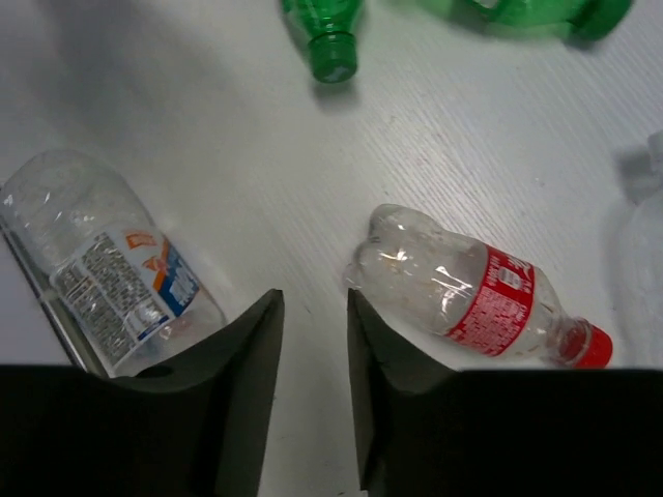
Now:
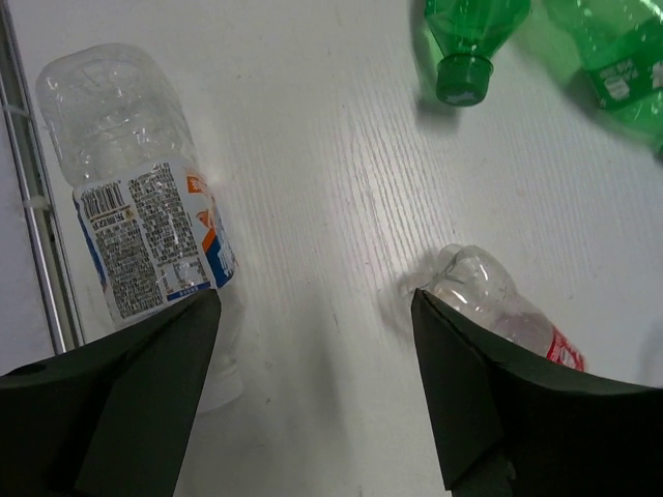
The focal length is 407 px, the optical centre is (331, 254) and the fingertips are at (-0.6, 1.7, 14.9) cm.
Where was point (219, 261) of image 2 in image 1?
[172, 295]
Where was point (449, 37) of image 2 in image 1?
[306, 24]
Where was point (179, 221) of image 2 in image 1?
[128, 274]
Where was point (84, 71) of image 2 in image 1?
[27, 182]
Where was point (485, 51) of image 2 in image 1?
[341, 24]
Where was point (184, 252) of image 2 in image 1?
[140, 297]
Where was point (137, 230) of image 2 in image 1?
[99, 293]
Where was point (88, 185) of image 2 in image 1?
[57, 271]
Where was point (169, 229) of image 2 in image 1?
[121, 284]
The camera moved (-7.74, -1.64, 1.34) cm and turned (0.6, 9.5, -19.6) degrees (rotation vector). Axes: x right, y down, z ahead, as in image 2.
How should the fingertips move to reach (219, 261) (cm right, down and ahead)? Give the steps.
Same point in image 1: (172, 295)
Lens distortion: small
With the camera's turn undone = (172, 295) rotated by (-0.6, -9.5, 19.6) degrees = (83, 230)
Shift in x = 83 - 219 = -136 px
Pixels from centre = 83 - 331 = -248 px
Depth = (focal length * move right - pixels from centre * move ahead) / shift = (407 * (-7.74) - (-248) * 1.34) / (-136) = (-3150.18 - (-332.32)) / (-136) = -2817.86 / (-136) = 20.7 cm
Right of the camera = (x - centre x) * depth / focal length = (219 - 331) * 20.7 / 407 = -5.7 cm
Down from the camera = (y - centre y) * depth / focal length = (261 - 254) * 20.7 / 407 = 0.4 cm
Offset = (right, down, depth) - fingertips = (-5.7, 0.4, 20.7) - (-0.6, 1.7, 14.9) = (-5.1, -1.3, 5.8) cm
Is that point where the fingertips would close? no
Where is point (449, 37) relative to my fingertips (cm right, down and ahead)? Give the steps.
Same point in image 1: (306, 24)
Lens distortion: small
With the camera's turn undone = (306, 24) rotated by (-0.6, -9.5, 19.6) degrees = (318, 21)
Shift in x = 318 - 449 = -131 px
Pixels from centre = 318 - 331 = -13 px
Depth = (focal length * move right - pixels from centre * move ahead) / shift = (407 * (-7.74) - (-13) * 1.34) / (-131) = (-3150.18 - (-17.42)) / (-131) = -3132.76 / (-131) = 23.9 cm
Right of the camera ~ 7.0 cm
Down from the camera ~ -12.9 cm
Offset = (right, down, depth) - fingertips = (7.0, -12.9, 23.9) - (-0.6, 1.7, 14.9) = (7.6, -14.6, 9.0) cm
Is that point where the fingertips would close? no
